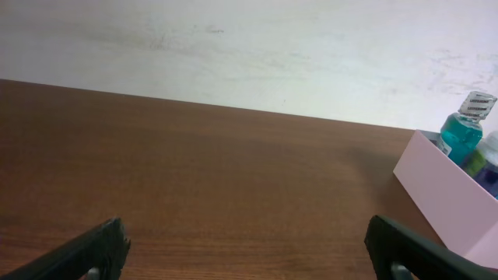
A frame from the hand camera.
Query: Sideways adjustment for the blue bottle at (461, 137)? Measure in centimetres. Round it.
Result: right: 31 cm
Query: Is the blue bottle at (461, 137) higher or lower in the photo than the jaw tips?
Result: higher
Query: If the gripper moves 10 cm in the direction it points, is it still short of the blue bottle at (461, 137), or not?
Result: yes
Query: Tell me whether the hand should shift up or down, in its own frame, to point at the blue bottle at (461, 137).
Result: down
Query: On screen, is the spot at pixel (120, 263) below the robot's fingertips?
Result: yes
